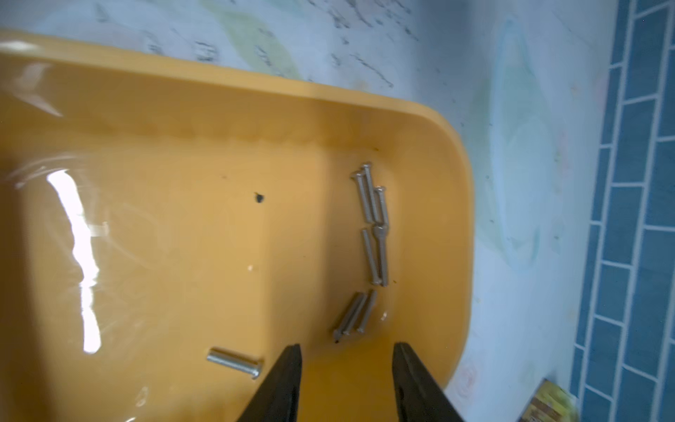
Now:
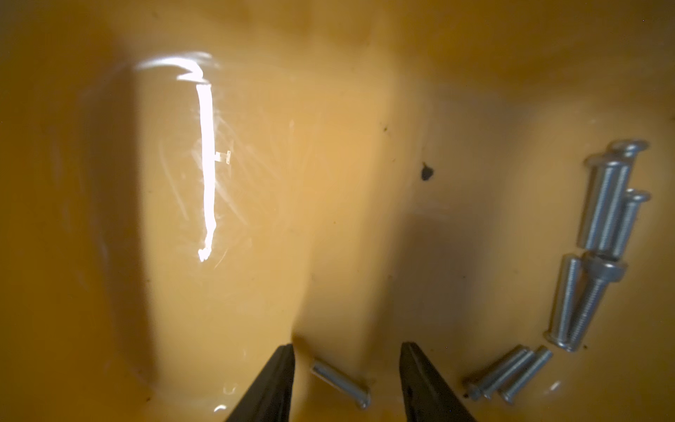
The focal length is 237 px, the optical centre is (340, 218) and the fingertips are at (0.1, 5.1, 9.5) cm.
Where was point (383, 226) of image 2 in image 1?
[239, 233]
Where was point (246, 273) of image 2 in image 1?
[138, 292]
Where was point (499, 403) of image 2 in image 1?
[357, 336]
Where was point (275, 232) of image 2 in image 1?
[158, 255]
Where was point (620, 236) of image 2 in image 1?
[383, 211]
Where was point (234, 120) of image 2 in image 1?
[111, 185]
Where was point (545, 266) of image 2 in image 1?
[351, 238]
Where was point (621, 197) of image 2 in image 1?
[374, 191]
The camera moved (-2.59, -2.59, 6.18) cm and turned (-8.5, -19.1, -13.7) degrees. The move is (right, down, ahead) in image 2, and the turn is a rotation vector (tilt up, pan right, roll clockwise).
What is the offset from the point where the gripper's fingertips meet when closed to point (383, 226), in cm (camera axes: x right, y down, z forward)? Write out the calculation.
In image 1: (239, 233)
Lens distortion: small
Corrected for the turn = (239, 233) rotated by (8.5, 19.1, 13.7) degrees = (326, 184)
Disparity in x = 326 − 383 = -57 px
Pixels from centre = 326 − 340 = -14 px
Depth = (focal length × move right − pixels from centre × move ahead) ÷ disparity = (237 × (-2.59) − (-14) × 6.18) ÷ (-57) = (-613.83 − (-86.52)) ÷ (-57) = -527.31 ÷ (-57) = 9.3 cm
Right of the camera = (x − centre x) × depth ÷ focal length = (383 − 340) × 9.3 ÷ 237 = 1.7 cm
Down from the camera = (y − centre y) × depth ÷ focal length = (226 − 218) × 9.3 ÷ 237 = 0.3 cm
From the fingertips = (right, down, depth) − fingertips = (1.7, 0.3, 9.3) − (0.1, 5.1, 9.5) = (1.6, -4.8, -0.2) cm
Between the fingers? no
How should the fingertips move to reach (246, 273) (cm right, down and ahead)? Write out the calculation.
In image 1: (138, 292)
Lens distortion: small, but non-square pixels can throw off triangulation
Estimated depth ≈ 9.2 cm
Right of the camera = (x − centre x) × depth ÷ focal length = (246 − 340) × 9.2 ÷ 237 = -3.6 cm
Down from the camera = (y − centre y) × depth ÷ focal length = (273 − 218) × 9.2 ÷ 237 = 2.1 cm
From the fingertips = (right, down, depth) − fingertips = (-3.6, 2.1, 9.2) − (0.1, 5.1, 9.5) = (-3.7, -3.0, -0.3) cm
Between the fingers? no
